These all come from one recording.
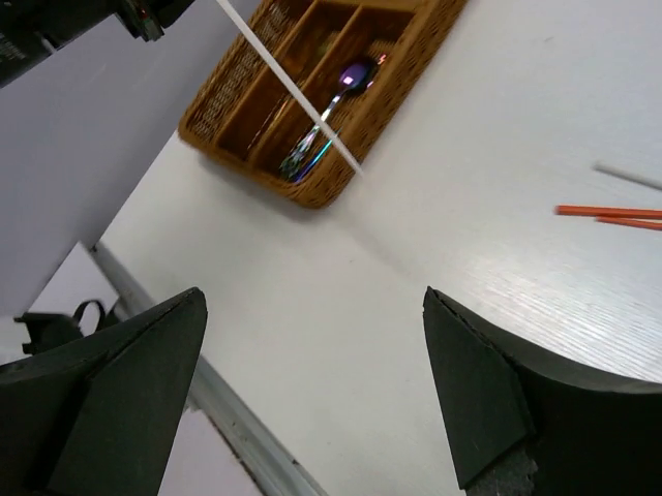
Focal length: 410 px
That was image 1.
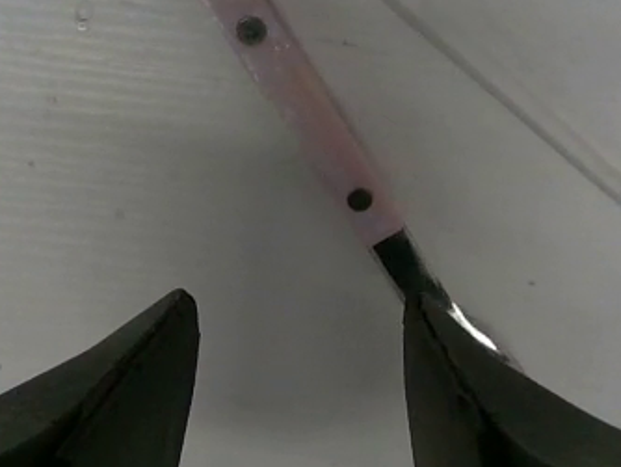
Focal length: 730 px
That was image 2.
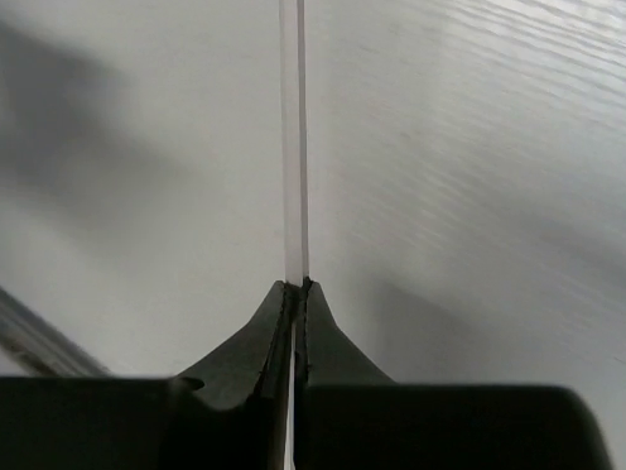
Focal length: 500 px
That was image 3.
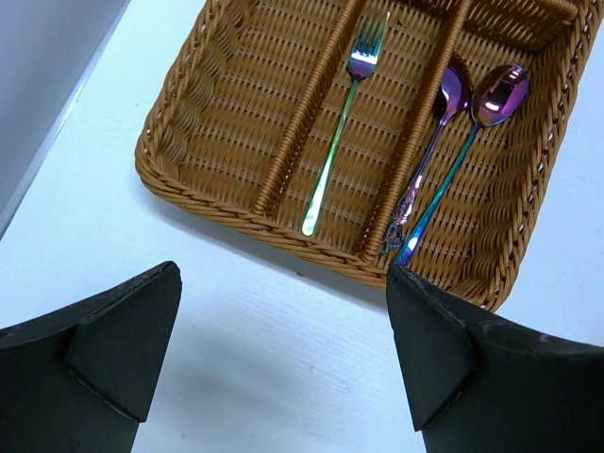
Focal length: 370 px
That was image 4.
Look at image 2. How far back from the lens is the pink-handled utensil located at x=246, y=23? 0.166 m.
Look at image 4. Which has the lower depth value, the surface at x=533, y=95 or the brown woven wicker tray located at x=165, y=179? The brown woven wicker tray located at x=165, y=179.
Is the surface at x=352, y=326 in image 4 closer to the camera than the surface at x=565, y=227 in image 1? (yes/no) Yes.
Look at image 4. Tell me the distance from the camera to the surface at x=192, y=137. 0.323 m.
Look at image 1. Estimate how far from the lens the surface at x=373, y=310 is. 0.429 m.
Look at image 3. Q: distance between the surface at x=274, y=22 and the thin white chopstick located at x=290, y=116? 0.040 m.
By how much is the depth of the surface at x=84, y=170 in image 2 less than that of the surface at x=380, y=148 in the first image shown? 0.320 m.
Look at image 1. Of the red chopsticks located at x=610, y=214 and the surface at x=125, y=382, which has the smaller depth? The surface at x=125, y=382.
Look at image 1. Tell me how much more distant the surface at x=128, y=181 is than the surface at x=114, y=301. 0.121 m.
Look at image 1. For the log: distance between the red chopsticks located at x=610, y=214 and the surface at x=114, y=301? 0.651 m.
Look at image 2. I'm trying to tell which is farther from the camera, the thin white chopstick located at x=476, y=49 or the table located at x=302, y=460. The table.
